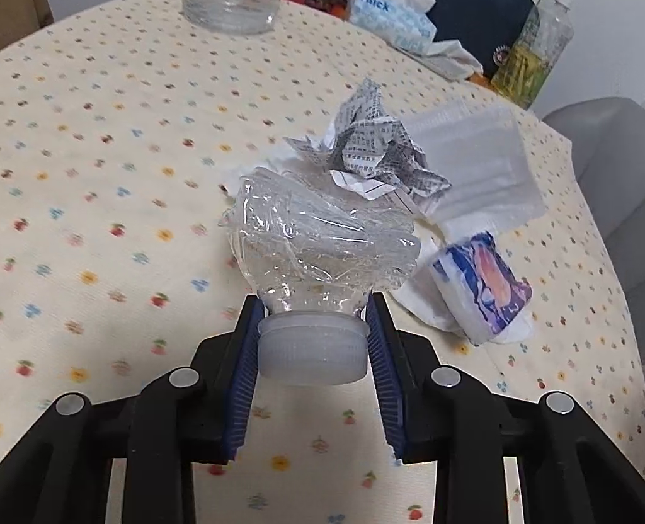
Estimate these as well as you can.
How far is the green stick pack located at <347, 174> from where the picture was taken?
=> I'd need a view that shows the green stick pack, and this one doesn't.
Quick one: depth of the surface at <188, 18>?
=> The surface at <188, 18> sits about 366 mm away.
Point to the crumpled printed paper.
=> <376, 148>
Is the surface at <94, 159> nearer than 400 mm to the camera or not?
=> Yes
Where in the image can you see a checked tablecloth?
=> I don't see any checked tablecloth in this image.
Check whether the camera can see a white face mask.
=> Yes
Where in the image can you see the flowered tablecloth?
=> <28, 214>
